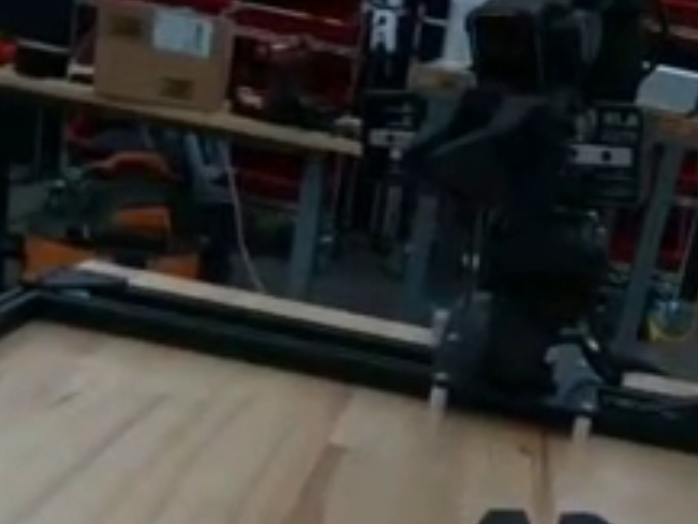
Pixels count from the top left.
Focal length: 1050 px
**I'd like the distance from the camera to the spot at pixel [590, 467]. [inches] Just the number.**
27.7

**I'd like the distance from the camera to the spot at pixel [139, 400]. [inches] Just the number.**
27.3

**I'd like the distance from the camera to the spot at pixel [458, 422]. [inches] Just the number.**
29.5

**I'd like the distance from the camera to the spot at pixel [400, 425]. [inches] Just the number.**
28.5

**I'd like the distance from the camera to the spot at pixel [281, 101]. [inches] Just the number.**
125.3

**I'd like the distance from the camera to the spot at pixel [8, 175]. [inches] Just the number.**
134.2

